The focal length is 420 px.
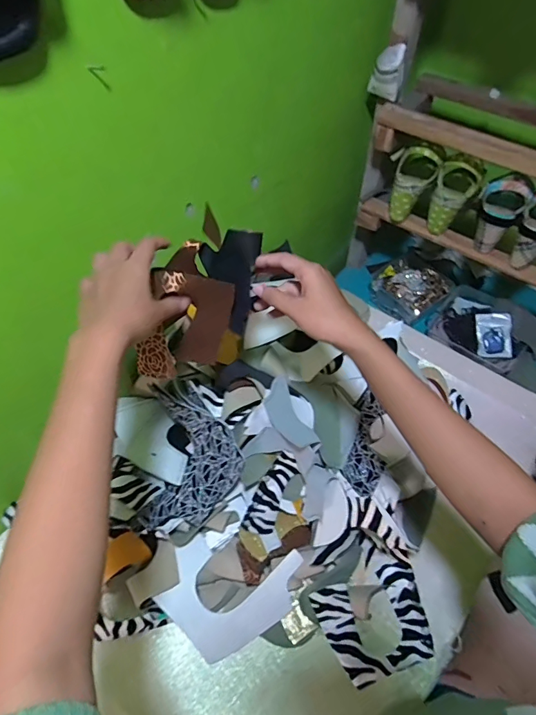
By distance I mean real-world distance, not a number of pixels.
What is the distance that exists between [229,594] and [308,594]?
0.112m

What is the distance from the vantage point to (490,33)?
0.905 m

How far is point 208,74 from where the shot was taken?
1.672 ft

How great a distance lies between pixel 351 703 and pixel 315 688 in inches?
1.85

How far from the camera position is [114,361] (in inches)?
12.74

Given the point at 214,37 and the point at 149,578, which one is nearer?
the point at 214,37

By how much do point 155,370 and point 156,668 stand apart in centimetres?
39.5

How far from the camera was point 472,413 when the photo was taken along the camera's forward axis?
2.544ft

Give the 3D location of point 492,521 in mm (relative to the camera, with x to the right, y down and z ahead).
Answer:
(192, 140, 361)

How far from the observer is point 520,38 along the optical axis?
870mm

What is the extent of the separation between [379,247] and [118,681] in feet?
3.747

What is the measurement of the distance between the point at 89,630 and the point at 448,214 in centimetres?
85.2

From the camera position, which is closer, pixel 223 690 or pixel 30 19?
pixel 30 19

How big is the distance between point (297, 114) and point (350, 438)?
548 millimetres

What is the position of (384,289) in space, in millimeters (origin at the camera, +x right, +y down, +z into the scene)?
(284, -166, 1033)

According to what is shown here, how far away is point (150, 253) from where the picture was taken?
0.407 meters

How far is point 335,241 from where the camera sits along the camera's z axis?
1.031 metres

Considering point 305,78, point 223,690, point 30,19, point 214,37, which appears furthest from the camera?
point 305,78

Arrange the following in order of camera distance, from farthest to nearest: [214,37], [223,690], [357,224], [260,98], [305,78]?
[357,224] → [305,78] → [260,98] → [223,690] → [214,37]

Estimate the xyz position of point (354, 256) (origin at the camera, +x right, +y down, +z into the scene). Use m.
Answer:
(0.235, -0.278, 1.156)

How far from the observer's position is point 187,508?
565 millimetres

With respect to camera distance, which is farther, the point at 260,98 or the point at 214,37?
the point at 260,98

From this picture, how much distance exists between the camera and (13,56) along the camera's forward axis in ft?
1.093
